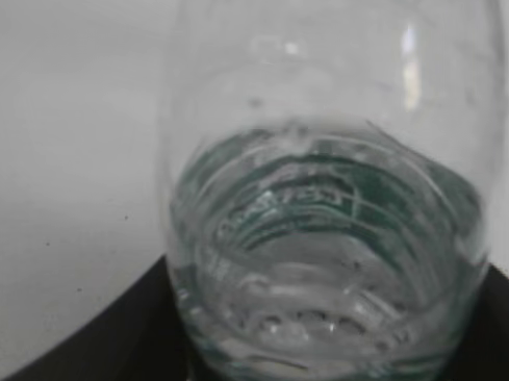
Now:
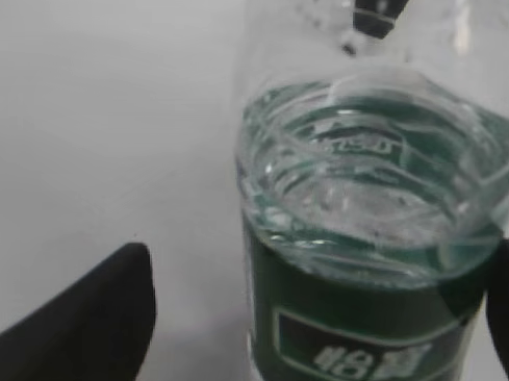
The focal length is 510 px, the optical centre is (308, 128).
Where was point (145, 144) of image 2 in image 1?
[98, 177]
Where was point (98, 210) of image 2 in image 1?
[38, 256]
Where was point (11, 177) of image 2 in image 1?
out of view
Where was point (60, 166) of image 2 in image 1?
[3, 204]
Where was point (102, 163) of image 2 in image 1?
[49, 201]
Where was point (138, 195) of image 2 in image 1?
[85, 237]
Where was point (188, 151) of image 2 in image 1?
[145, 185]
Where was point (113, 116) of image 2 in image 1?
[68, 146]
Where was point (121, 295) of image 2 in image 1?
on the gripper
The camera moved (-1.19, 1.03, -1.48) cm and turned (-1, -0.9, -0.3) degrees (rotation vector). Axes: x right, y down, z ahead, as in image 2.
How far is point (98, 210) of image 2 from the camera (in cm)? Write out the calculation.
Match in image 1: (38, 256)
Lens distortion: small
Without the rotation = (38, 256) rotated by (1, 0.9, 0.3) degrees = (49, 244)
Parallax in x = 49 - 98 = -49 px
Pixels from centre = 49 - 308 = -259 px
Depth = (focal length * move right - pixels from centre * move ahead) / parallax = (510 * (-1.19) - (-259) * (-1.48)) / (-49) = (-606.9 - 383.32) / (-49) = -990.22 / (-49) = 20.2 cm
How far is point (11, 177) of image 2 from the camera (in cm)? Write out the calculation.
Match in image 1: out of view, so can't triangulate
Depth ≈ 21.9 cm
